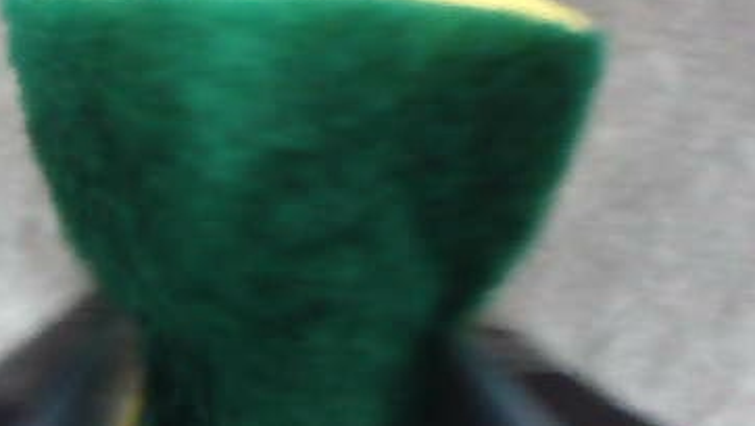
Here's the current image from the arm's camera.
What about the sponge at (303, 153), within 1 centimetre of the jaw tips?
no
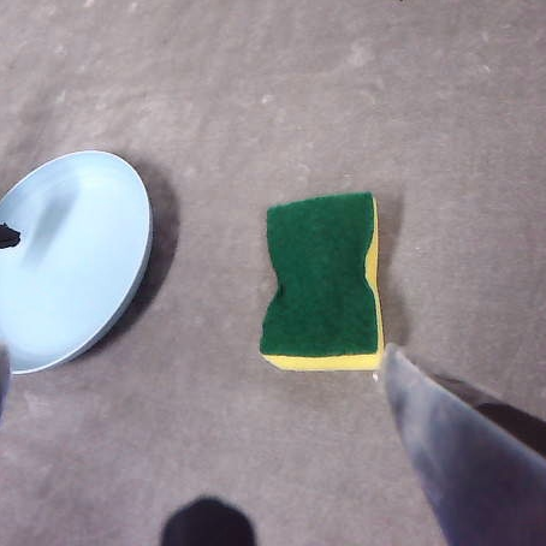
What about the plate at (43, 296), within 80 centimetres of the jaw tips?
yes
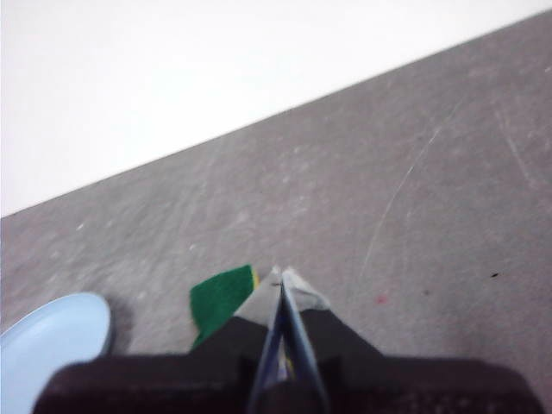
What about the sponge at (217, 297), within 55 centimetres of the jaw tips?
yes
